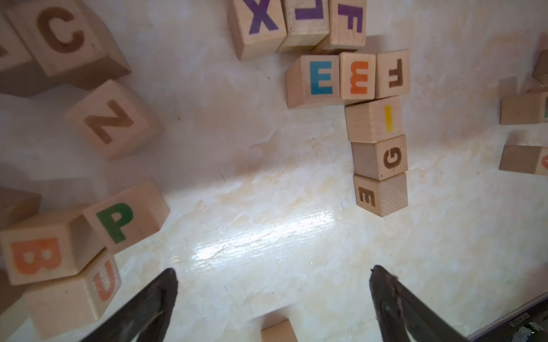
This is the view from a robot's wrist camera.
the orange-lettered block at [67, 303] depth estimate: 10.9 centimeters.
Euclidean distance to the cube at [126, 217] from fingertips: 8.8 centimeters.
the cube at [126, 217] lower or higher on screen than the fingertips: Higher.
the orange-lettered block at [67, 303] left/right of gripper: Left.
